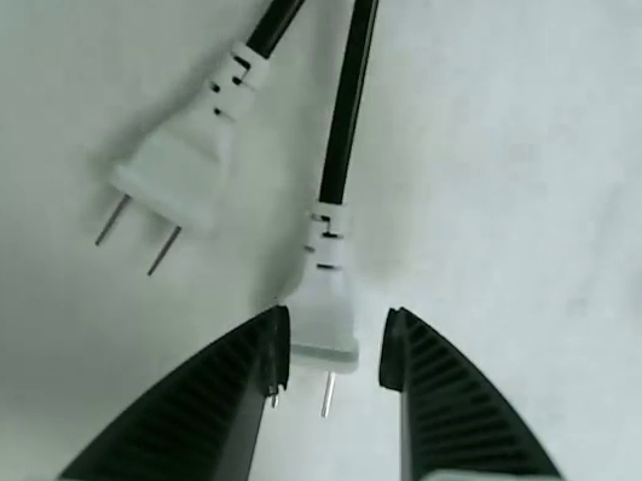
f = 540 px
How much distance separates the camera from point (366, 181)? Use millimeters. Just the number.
124
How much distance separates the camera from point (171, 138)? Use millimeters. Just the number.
118
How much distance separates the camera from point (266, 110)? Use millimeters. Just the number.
120
